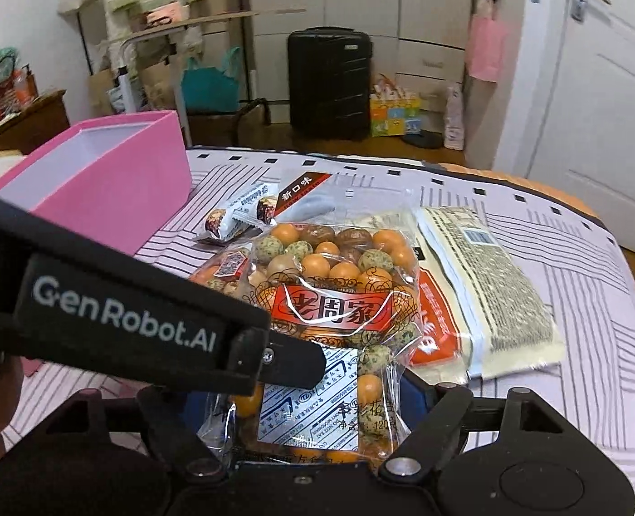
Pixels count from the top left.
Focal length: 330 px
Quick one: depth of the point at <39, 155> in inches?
~12.6 in.
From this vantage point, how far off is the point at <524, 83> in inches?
~34.5 in.
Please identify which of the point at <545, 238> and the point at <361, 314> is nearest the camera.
The point at <361, 314>.
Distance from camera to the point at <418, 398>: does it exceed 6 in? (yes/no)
No.
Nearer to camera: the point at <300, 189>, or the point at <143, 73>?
The point at <300, 189>.
